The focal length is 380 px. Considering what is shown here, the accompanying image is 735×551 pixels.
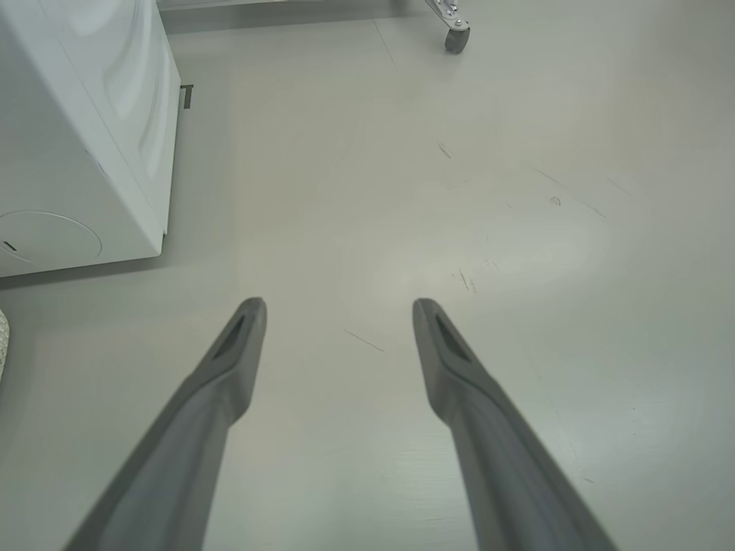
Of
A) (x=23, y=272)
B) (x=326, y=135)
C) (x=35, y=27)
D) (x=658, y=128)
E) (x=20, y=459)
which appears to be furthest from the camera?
(x=658, y=128)

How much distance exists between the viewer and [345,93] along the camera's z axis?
757mm

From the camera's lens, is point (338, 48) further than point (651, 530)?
Yes

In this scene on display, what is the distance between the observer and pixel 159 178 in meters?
0.50

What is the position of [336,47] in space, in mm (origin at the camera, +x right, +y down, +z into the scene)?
(-73, -501, 854)

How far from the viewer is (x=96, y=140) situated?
1.087 ft

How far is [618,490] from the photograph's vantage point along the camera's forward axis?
0.38 metres

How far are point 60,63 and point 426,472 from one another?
0.49 m

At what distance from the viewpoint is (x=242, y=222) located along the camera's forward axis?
545 millimetres

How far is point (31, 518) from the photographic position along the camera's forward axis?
0.30 meters

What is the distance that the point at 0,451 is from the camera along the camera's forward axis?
0.33m

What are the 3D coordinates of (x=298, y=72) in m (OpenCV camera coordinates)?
(-0.145, -0.419, 0.787)

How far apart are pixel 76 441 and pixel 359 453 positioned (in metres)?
0.30

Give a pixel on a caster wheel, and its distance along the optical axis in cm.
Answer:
(456,38), 84.5 cm

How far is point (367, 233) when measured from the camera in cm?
55.5

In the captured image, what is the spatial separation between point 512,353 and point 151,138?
0.55m

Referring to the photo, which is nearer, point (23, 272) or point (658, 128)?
point (23, 272)

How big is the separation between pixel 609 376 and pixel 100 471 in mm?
568
